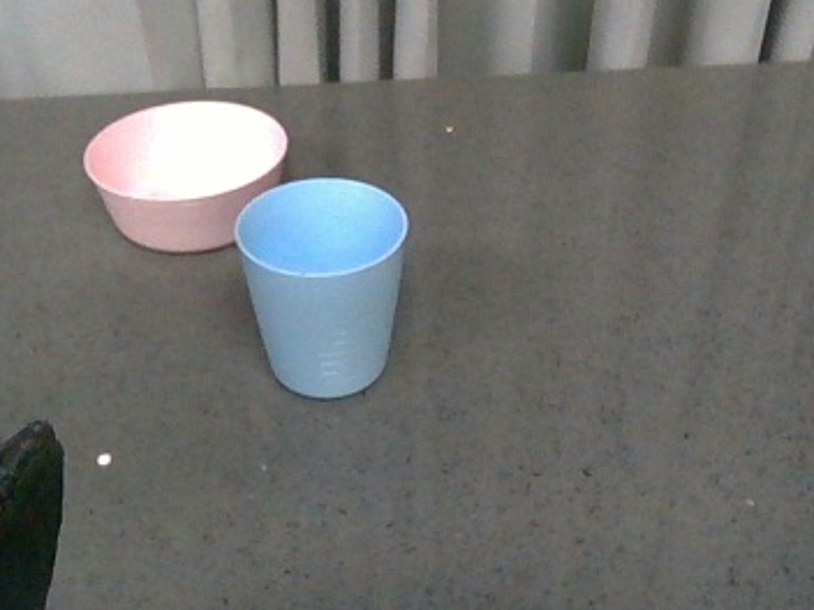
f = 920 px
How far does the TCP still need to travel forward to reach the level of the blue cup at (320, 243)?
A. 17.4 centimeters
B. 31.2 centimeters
B

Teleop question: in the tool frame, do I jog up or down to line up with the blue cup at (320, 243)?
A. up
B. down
B

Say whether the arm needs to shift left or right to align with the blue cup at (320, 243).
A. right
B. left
B

